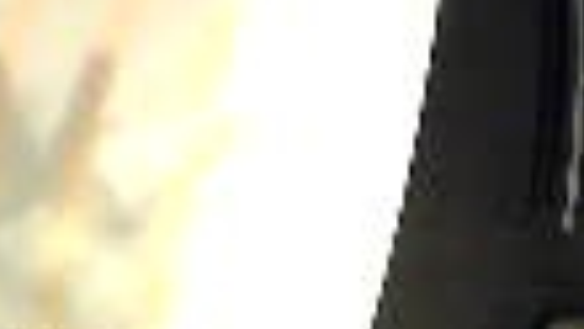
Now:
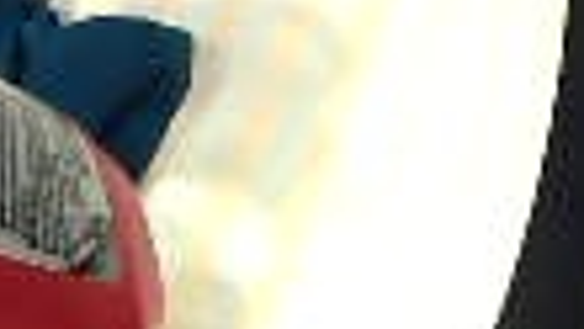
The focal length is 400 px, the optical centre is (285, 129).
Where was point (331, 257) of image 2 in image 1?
out of view
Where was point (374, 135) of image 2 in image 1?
out of view
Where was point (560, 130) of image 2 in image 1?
out of view
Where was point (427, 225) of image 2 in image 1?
out of view
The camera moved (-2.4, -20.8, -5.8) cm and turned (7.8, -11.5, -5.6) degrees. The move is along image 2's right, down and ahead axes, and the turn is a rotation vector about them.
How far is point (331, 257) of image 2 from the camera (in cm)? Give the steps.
Same point in image 1: out of view, so can't triangulate
Depth by eye ≈ 33.0 cm
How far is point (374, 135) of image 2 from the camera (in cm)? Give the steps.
Same point in image 1: out of view, so can't triangulate
Depth by eye ≈ 35.5 cm
